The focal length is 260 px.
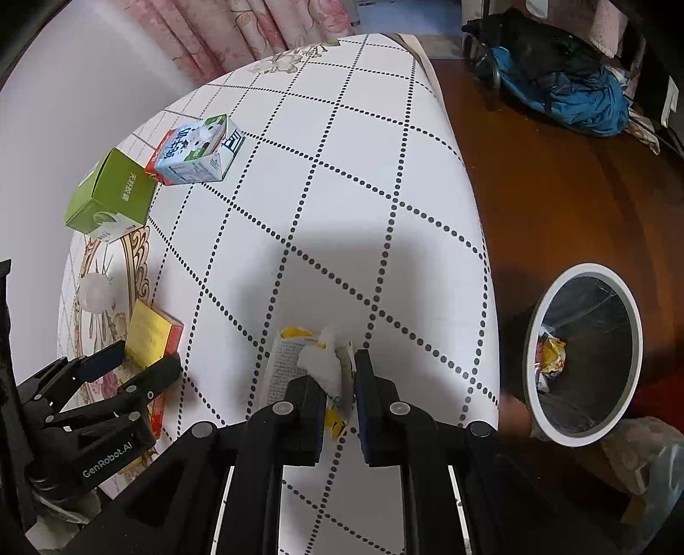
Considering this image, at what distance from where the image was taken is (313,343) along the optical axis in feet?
0.42

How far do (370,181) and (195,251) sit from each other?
131 mm

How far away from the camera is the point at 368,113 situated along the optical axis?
0.16 meters

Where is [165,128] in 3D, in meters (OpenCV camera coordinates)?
(-0.231, -0.214, 0.242)

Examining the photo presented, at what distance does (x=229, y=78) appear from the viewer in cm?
23.0

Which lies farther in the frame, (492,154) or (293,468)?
(492,154)

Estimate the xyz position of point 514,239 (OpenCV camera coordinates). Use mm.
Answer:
(419, -123, 526)

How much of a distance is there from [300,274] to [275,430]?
92 millimetres

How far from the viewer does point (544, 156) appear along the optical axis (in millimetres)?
534

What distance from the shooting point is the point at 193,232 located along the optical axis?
176 millimetres

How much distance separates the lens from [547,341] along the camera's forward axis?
39.0 cm

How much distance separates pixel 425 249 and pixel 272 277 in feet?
0.28

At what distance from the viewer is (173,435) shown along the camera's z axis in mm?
146

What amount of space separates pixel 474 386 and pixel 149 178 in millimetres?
313

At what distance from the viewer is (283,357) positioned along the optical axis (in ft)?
0.42

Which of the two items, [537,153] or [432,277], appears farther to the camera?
[537,153]

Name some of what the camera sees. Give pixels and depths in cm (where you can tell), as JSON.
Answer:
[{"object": "yellow box", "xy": [149, 332], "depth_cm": 15.5}, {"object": "white-rimmed trash bin", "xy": [589, 269]}]

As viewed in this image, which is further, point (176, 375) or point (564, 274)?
point (564, 274)
